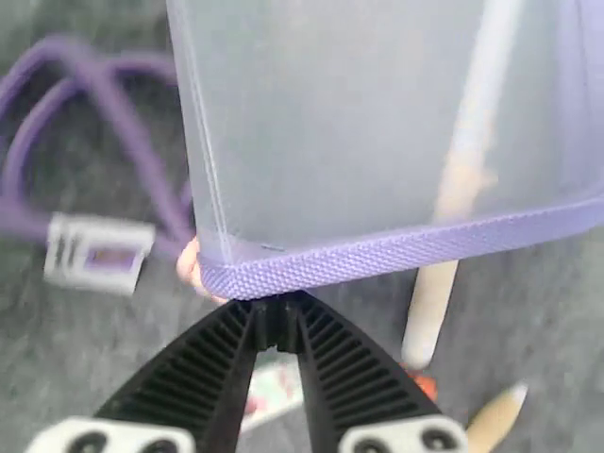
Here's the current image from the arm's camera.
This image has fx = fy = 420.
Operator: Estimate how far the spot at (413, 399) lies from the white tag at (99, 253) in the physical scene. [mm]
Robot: ~116mm
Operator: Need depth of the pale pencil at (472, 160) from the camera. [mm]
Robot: ~153mm
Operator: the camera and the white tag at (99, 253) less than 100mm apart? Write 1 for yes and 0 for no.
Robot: 0
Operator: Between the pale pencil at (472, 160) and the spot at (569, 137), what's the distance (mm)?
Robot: ~38mm
